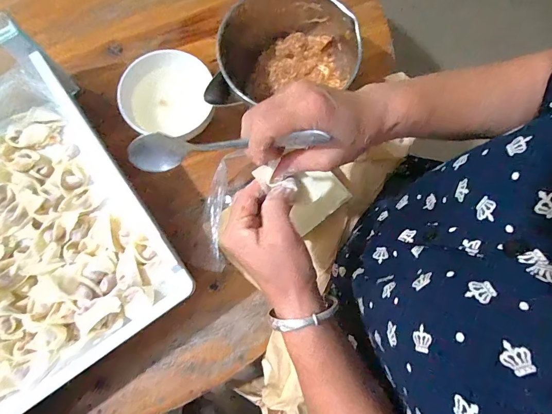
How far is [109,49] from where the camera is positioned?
0.488 m

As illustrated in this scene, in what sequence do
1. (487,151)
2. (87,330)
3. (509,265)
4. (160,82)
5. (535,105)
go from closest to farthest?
1. (509,265)
2. (487,151)
3. (535,105)
4. (87,330)
5. (160,82)

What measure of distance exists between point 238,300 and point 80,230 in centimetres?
21.4

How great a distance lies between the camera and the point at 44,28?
0.495 meters

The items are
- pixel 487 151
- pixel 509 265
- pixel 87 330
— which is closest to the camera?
pixel 509 265

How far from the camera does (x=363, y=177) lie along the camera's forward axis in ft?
1.435

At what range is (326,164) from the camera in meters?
0.271

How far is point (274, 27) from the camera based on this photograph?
1.549 ft

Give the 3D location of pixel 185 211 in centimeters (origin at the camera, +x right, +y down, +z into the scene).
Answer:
(-11.8, 0.6, 44.8)

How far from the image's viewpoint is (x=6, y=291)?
392mm

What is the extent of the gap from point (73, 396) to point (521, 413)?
43.2cm

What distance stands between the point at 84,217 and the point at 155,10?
0.320m

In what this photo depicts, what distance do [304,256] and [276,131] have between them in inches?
3.75

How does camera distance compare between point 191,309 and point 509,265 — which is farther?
point 191,309

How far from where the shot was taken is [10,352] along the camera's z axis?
0.381 meters

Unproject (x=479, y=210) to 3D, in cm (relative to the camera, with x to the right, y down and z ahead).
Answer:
(13.4, 0.3, 22.6)

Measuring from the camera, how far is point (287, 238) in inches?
9.95

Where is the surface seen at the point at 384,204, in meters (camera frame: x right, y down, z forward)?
(0.122, -0.003, 0.384)

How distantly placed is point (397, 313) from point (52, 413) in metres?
0.399

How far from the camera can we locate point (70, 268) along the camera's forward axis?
0.377m

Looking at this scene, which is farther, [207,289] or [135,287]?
[207,289]

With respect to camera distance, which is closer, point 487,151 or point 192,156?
point 487,151

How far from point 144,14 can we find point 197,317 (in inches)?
17.29
